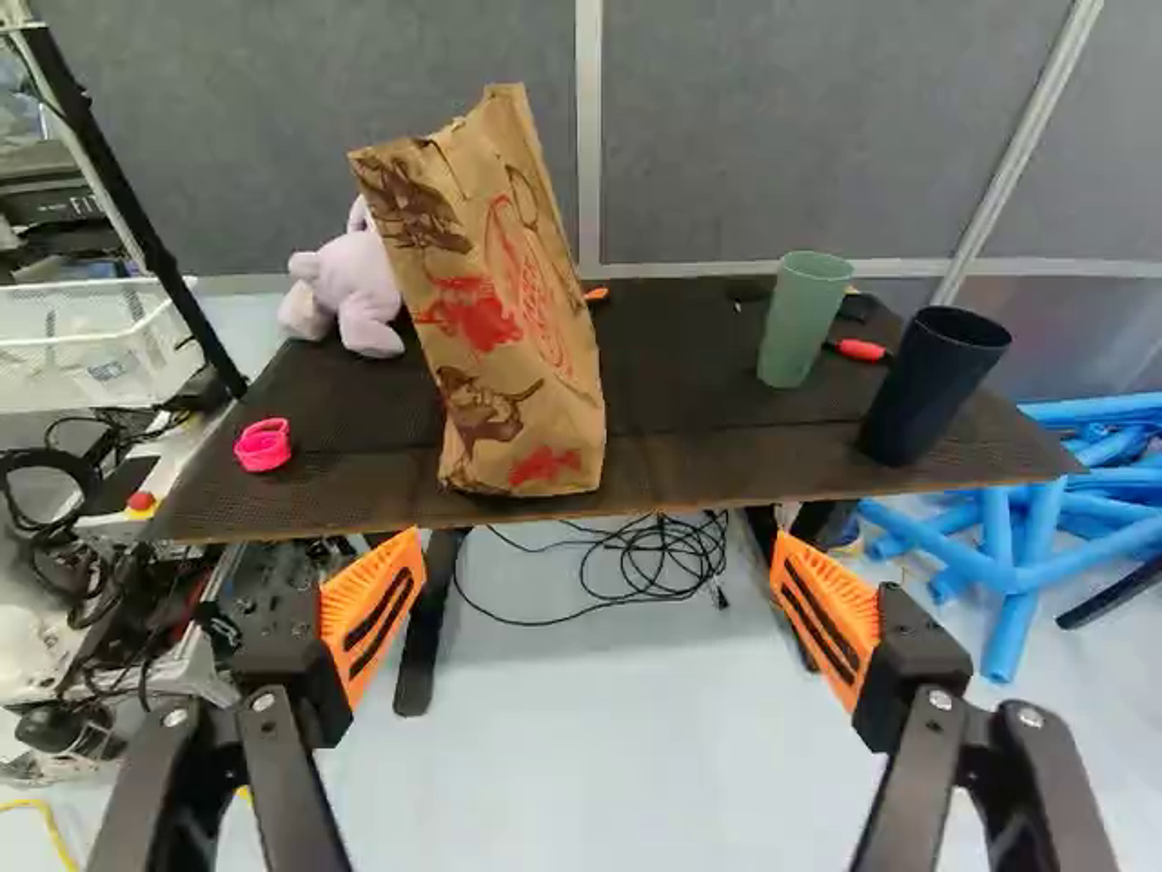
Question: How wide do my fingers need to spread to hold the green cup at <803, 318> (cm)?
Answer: 7.8 cm

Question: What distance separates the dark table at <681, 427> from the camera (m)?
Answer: 0.570 m

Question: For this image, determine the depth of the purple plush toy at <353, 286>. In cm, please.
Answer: 63.4 cm

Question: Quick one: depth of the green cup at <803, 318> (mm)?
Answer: 556 mm

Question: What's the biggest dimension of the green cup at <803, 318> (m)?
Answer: 0.184 m

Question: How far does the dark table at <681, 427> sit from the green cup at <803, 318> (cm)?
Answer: 20.8 cm

